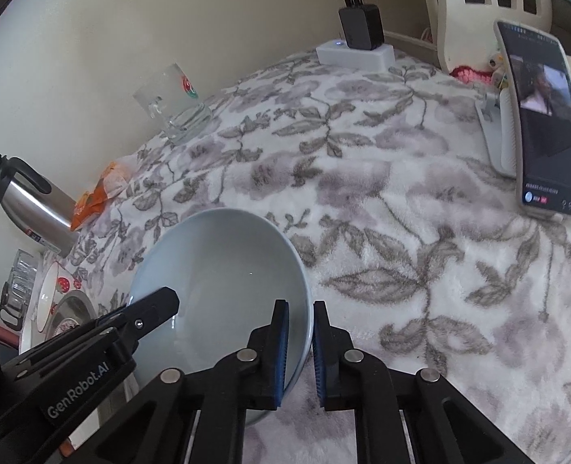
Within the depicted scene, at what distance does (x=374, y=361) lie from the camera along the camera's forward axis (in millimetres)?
71

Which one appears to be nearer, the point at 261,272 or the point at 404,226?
the point at 261,272

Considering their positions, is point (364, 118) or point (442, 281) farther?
point (364, 118)

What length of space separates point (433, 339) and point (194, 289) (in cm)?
14.8

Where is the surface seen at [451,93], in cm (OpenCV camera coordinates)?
(18.5, -16.0, 20.2)

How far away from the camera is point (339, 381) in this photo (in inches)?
2.64

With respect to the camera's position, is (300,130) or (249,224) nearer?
(249,224)

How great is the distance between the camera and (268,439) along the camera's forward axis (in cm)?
11.8

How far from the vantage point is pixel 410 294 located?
133 millimetres

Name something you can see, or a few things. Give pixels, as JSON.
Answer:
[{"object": "phone", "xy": [546, 119]}, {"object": "steel flask", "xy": [33, 203]}]

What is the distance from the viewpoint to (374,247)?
15.6 cm

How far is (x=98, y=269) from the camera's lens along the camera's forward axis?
0.943ft

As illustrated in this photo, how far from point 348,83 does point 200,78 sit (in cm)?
31.0

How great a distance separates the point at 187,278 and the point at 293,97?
0.261m

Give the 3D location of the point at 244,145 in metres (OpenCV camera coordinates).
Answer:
(-0.048, -0.098, 0.270)

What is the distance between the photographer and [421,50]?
270mm

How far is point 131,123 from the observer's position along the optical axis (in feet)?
1.397

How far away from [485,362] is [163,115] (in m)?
0.422
